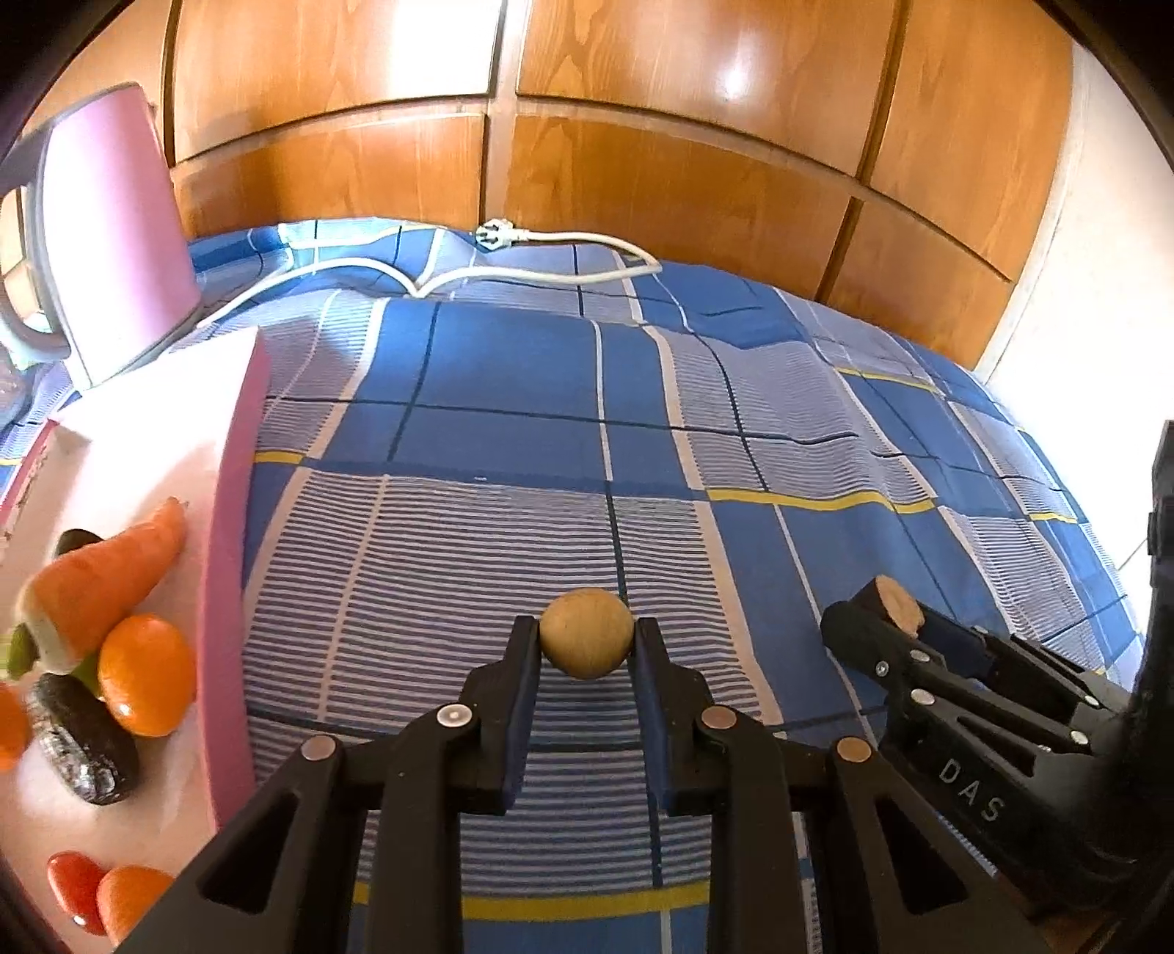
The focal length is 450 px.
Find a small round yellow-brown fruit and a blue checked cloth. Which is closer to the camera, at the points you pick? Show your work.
Small round yellow-brown fruit: at (585, 627), depth ≈ 10.9 cm
Blue checked cloth: at (715, 448), depth ≈ 22.3 cm
Depths: 10.9 < 22.3
Answer: small round yellow-brown fruit
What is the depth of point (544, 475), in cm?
19.1
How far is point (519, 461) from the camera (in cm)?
19.4
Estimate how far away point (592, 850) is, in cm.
9.5
